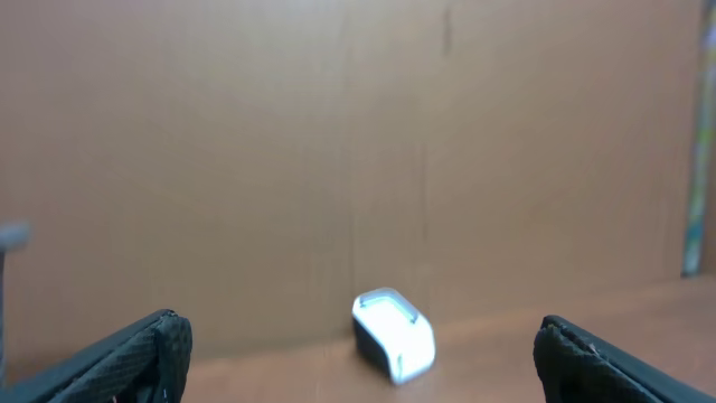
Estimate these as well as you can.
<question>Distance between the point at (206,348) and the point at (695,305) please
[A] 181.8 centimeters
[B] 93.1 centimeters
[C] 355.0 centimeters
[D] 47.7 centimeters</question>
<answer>B</answer>
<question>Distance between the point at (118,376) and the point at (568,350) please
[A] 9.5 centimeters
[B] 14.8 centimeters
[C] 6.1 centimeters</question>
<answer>A</answer>
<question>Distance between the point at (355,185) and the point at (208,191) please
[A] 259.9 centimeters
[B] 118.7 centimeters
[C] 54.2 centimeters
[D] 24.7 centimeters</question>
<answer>D</answer>
